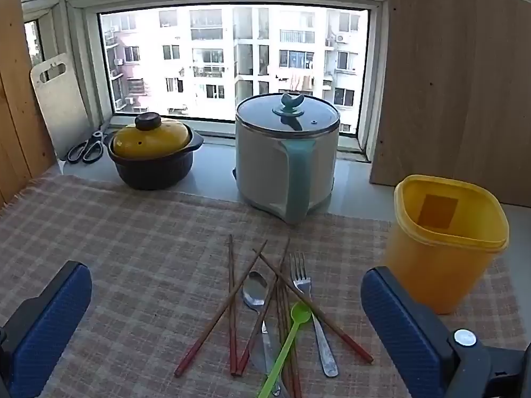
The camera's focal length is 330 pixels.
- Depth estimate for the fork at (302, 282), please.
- 16.0 inches
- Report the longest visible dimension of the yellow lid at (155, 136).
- 5.6 inches
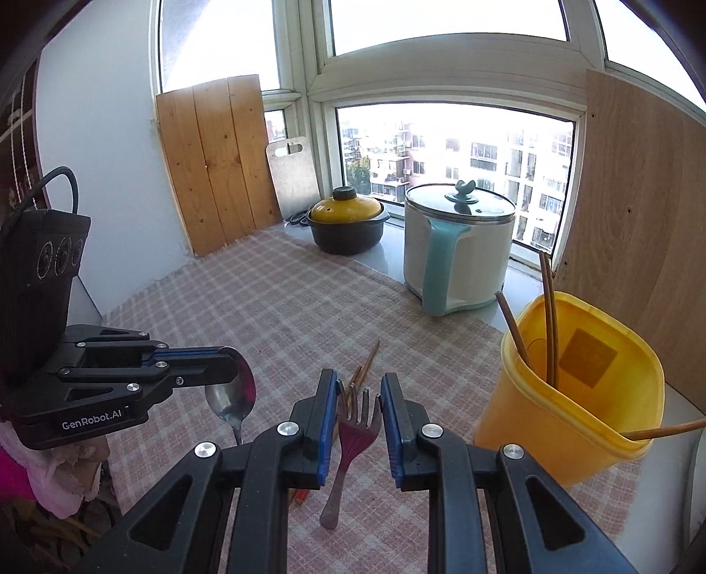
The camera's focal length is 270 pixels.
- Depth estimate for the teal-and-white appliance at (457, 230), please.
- 11.5 inches
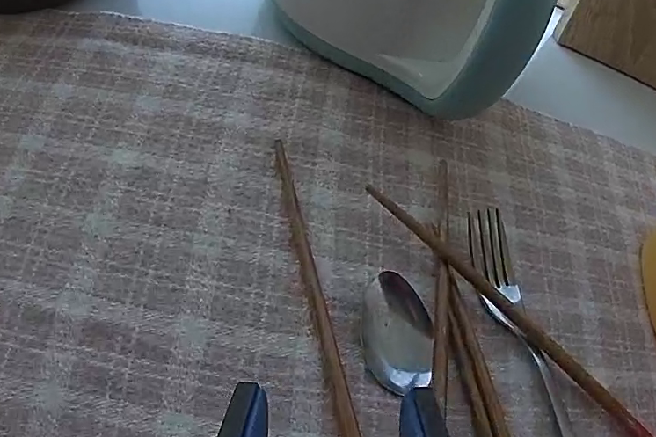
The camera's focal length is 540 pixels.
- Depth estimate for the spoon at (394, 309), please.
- 8.8 inches
